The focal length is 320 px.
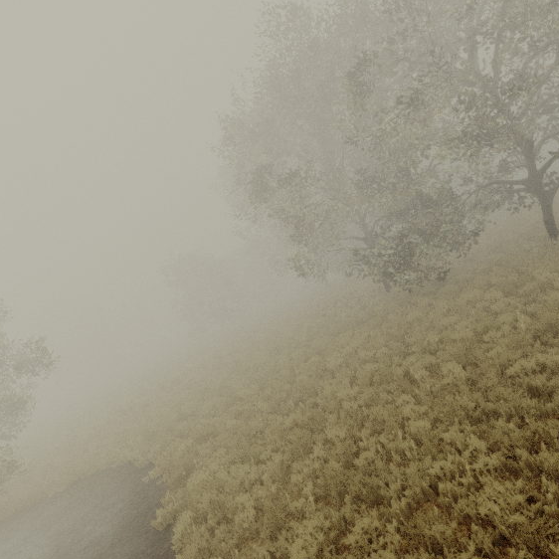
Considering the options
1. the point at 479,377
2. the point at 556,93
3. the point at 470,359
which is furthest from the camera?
the point at 556,93

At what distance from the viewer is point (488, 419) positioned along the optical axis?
6.40m

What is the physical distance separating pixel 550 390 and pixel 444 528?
3916 mm

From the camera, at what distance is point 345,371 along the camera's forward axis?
11.0 meters

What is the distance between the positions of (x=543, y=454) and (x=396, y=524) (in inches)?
95.6

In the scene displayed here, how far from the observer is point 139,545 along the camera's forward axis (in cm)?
761

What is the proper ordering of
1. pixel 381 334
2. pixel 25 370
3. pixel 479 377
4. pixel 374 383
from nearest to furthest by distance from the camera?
pixel 479 377
pixel 374 383
pixel 381 334
pixel 25 370

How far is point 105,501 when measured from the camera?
10.7 meters

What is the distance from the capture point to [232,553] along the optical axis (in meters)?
5.82

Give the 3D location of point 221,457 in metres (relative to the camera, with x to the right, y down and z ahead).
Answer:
(-1.73, 5.30, 9.45)

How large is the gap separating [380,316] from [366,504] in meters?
10.3

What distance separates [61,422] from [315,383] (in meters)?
30.6

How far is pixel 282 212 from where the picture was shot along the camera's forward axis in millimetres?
18114

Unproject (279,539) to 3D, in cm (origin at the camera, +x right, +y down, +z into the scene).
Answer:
(1, 442, 534)

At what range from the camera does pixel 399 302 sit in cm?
1653

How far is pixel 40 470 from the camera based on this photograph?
15984 mm

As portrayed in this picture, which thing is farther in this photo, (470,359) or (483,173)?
(483,173)

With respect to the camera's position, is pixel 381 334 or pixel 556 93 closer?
pixel 381 334

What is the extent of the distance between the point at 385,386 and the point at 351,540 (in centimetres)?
488

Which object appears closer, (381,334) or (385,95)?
(381,334)
